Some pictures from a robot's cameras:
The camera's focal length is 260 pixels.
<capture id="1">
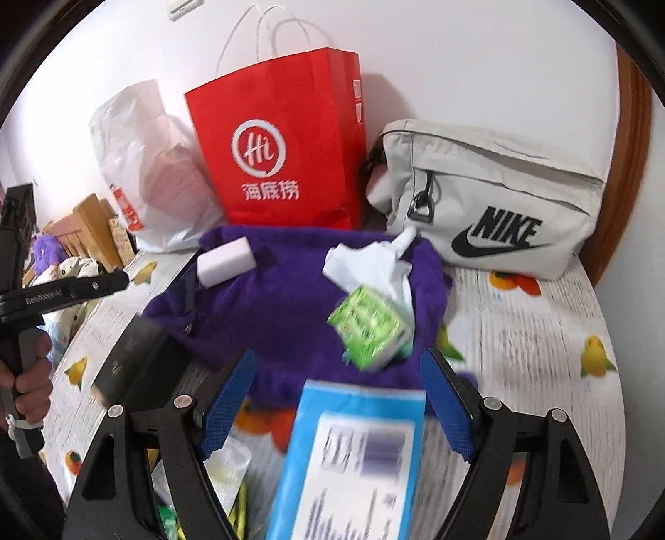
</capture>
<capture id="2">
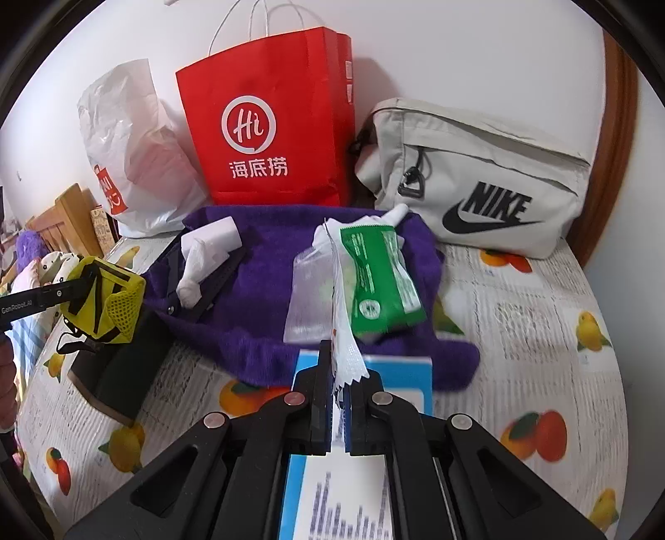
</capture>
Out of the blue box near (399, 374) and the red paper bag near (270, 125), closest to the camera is the blue box.
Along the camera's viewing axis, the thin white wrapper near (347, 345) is 0.106 m out.
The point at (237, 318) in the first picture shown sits 0.294 m from the camera.
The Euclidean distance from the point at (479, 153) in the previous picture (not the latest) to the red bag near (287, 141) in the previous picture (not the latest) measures 0.232 m.
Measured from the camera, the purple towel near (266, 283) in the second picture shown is 0.285 m away.
